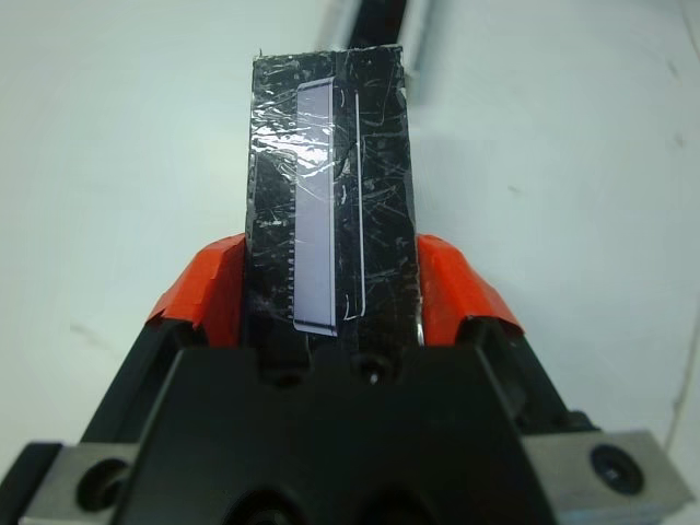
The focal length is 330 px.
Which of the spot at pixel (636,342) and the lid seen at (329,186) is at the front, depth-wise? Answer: The lid seen at (329,186)
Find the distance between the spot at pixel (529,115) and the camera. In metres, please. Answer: Approximately 0.169 m
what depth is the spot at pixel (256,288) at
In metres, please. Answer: Approximately 0.110 m
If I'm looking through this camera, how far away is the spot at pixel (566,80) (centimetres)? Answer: Approximately 17.3 cm
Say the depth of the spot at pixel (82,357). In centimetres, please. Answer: Approximately 15.3 cm
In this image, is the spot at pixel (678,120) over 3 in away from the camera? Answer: Yes
